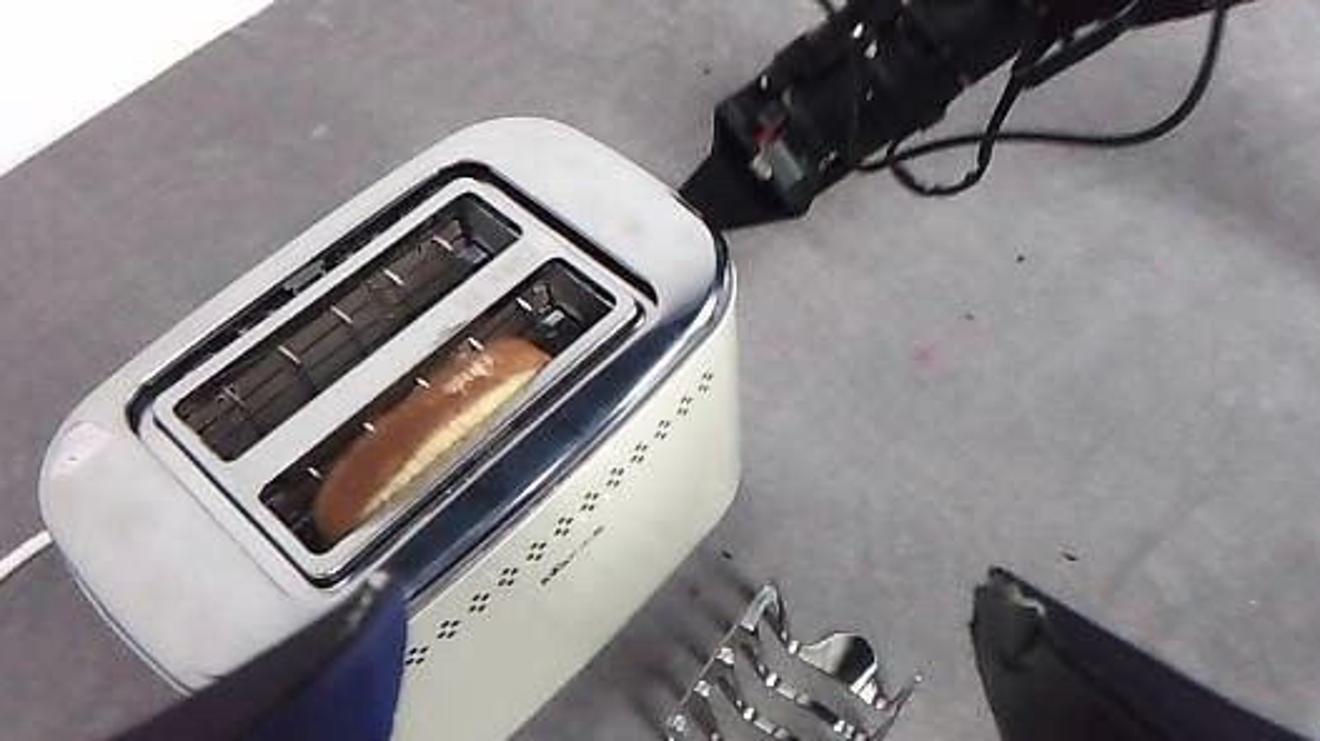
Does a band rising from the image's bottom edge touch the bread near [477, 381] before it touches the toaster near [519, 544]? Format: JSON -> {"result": "no"}
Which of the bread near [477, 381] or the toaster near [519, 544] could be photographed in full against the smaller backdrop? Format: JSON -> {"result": "the bread"}
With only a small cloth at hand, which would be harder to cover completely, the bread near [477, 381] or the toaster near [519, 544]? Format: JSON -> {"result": "the toaster"}
